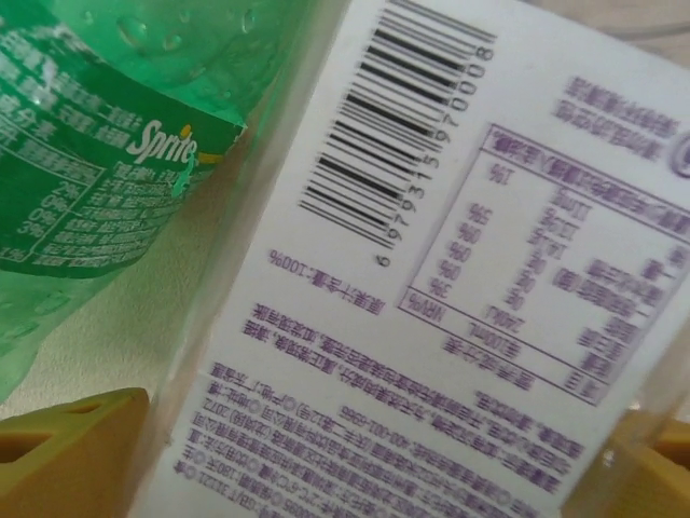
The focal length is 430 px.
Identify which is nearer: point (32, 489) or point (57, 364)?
point (32, 489)

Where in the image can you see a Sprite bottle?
(98, 162)

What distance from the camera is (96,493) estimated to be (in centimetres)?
7.2

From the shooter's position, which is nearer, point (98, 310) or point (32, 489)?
point (32, 489)

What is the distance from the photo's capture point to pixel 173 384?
0.354 ft

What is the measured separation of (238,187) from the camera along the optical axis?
0.317 feet

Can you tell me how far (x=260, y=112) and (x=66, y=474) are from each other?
0.07 meters

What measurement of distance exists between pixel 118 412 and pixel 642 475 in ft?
0.29

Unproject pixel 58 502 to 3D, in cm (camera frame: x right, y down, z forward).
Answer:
(-4.3, 3.7, 6.4)

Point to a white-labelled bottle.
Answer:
(464, 270)

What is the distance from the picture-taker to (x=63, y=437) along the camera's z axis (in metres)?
0.07

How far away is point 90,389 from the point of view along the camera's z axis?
0.367ft

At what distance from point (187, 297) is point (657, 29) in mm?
114

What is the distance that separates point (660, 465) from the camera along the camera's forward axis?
0.06m

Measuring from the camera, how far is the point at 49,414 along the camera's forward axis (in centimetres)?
7.8

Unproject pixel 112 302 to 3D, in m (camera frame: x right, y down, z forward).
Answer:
(-0.058, 0.012, 0.107)

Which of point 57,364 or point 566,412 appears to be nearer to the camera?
point 566,412

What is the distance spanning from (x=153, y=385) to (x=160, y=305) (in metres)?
0.02

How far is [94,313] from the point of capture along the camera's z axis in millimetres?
108
